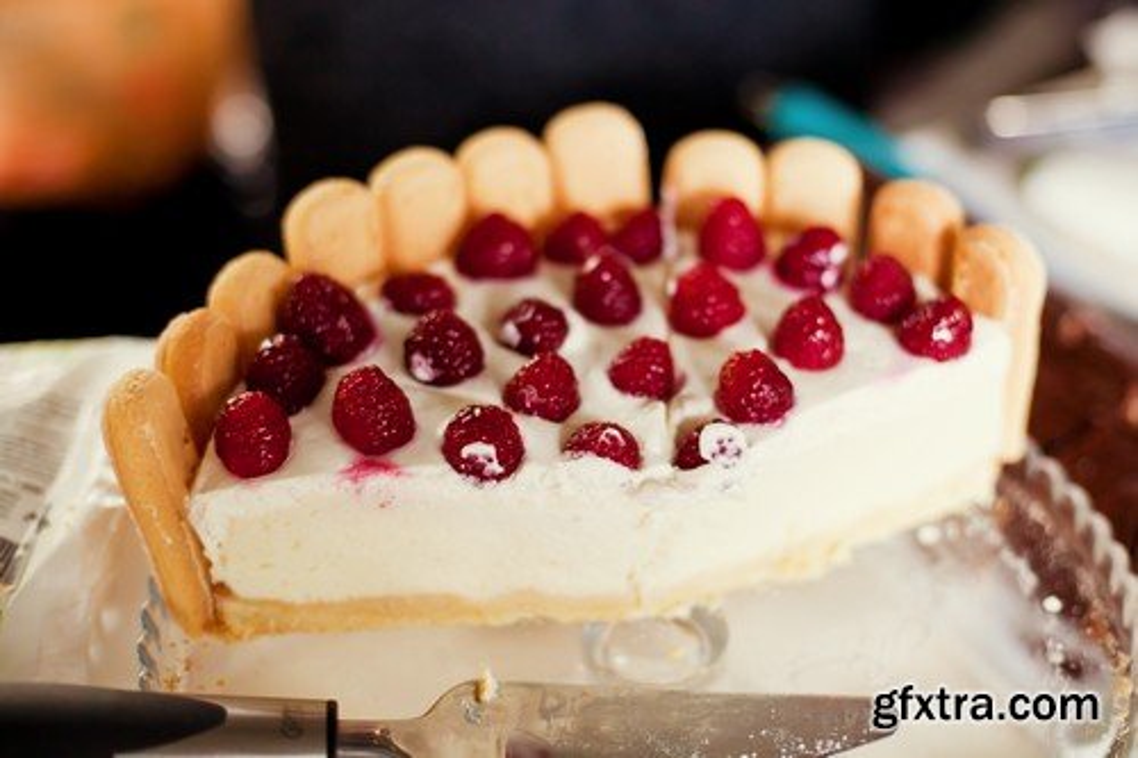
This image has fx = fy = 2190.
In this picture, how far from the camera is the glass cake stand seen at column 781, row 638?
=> 560 millimetres
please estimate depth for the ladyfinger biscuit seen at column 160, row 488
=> 525 millimetres
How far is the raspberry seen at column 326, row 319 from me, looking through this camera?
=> 556 millimetres
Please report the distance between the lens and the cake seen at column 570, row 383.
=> 543 millimetres
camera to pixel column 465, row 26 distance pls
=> 751 millimetres
